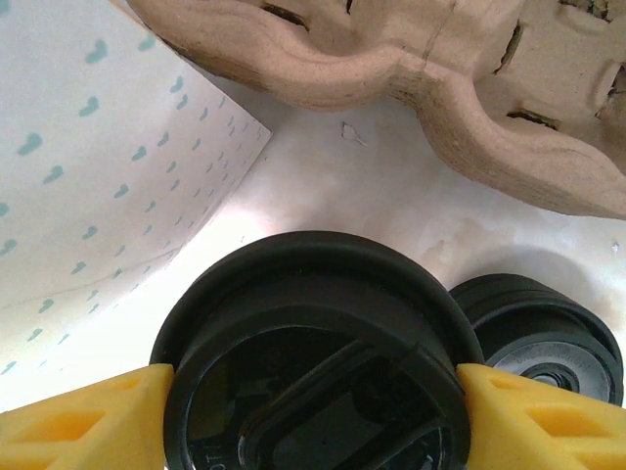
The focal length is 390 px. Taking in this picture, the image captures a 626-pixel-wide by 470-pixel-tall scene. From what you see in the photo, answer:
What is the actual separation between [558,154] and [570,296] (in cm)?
12.9

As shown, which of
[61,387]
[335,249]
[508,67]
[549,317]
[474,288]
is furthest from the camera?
[61,387]

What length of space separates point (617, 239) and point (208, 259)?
8.48 inches

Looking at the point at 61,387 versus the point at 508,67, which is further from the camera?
the point at 61,387

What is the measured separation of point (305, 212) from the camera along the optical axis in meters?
0.200

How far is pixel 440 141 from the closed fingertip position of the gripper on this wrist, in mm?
96

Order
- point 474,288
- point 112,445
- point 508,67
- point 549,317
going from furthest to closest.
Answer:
point 474,288 > point 549,317 > point 508,67 > point 112,445

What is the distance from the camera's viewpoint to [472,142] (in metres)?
0.113

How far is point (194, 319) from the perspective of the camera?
9.2 cm

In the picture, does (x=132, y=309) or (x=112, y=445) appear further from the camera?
(x=132, y=309)

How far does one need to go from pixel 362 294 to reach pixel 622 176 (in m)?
0.092

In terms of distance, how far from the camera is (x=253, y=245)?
9.1 cm

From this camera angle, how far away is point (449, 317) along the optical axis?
91 mm

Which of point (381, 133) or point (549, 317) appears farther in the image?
point (381, 133)

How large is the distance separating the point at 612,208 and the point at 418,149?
0.309ft

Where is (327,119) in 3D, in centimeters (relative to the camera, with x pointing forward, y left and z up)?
(19.3, -0.7, 6.0)

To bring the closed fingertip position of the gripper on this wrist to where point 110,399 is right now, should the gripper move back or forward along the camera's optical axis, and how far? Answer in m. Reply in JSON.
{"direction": "back", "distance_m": 0.020}

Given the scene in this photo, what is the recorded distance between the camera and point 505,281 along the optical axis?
19.1cm

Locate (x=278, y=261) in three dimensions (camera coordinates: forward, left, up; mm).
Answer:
(89, 8, -5)

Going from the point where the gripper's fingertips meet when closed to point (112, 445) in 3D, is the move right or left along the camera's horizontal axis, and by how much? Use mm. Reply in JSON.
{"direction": "left", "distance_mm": 35}

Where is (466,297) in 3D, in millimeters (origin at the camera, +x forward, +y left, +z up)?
(189, -75, -28)

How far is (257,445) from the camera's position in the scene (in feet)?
0.272

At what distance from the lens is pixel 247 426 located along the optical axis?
0.274ft

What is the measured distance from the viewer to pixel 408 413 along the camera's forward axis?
3.14 inches

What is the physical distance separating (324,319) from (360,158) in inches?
5.30

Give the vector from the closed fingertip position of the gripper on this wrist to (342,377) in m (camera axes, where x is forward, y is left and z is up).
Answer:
(-0.014, -0.006, 0.007)

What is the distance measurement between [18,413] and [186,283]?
139 mm
